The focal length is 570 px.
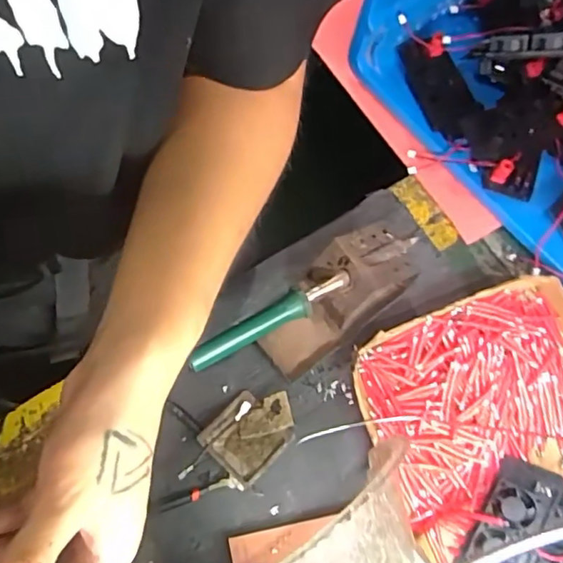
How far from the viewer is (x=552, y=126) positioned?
0.644m

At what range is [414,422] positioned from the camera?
0.546 meters

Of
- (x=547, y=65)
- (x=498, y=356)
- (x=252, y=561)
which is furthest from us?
(x=547, y=65)

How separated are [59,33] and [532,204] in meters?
0.543

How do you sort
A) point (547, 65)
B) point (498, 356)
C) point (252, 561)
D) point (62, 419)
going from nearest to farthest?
point (62, 419), point (252, 561), point (498, 356), point (547, 65)

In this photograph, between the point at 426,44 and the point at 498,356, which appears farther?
the point at 426,44

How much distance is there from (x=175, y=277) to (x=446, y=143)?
1.490 feet

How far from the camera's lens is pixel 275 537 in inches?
20.30

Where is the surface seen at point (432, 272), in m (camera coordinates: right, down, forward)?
(0.166, -0.006, 0.629)

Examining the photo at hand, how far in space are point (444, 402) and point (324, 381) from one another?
12.1cm

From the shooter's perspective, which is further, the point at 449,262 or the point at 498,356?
the point at 449,262

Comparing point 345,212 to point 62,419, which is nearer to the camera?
point 62,419

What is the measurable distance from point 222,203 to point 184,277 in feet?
0.166

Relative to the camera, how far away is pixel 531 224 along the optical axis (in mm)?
638

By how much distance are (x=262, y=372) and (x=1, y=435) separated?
27.2cm

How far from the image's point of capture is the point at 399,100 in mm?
685

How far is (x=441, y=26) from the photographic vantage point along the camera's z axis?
748mm

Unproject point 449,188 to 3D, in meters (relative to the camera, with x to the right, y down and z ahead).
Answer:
(0.193, -0.103, 0.667)

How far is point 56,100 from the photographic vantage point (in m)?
0.279

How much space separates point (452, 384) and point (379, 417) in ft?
0.255

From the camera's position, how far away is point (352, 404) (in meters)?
0.576

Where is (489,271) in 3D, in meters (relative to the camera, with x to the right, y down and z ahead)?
(0.230, -0.007, 0.636)

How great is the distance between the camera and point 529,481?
1.700 ft
